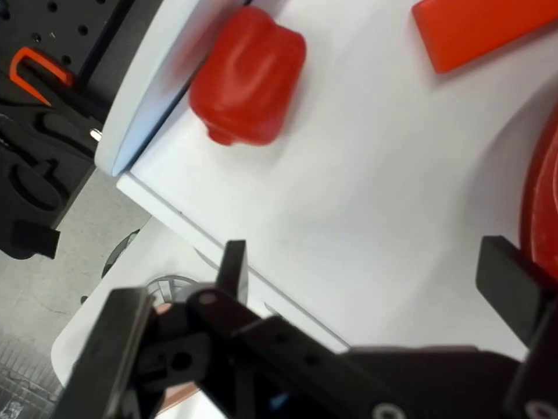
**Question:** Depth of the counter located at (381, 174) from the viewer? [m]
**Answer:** 0.20

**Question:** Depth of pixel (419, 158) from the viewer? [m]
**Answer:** 0.19

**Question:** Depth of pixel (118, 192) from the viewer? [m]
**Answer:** 1.12

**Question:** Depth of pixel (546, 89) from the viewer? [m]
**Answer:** 0.18

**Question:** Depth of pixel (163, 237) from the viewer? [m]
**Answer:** 0.64

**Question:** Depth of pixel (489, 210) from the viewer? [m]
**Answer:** 0.19

